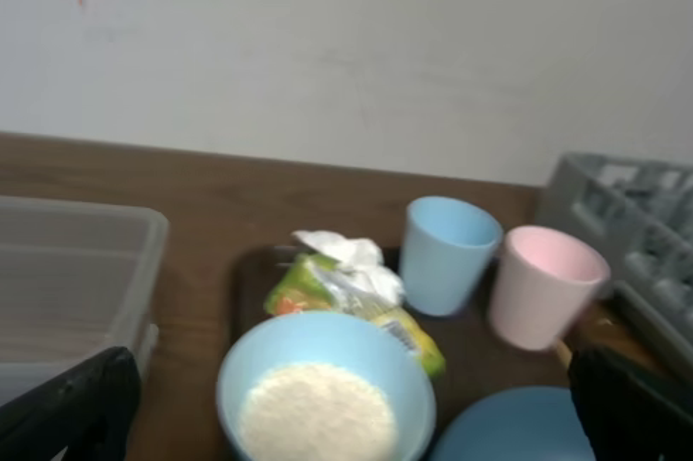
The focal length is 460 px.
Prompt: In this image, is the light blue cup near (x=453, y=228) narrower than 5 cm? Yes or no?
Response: no

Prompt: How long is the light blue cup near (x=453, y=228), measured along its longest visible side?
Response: 9.9 cm

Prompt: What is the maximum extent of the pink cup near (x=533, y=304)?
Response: 9.8 cm

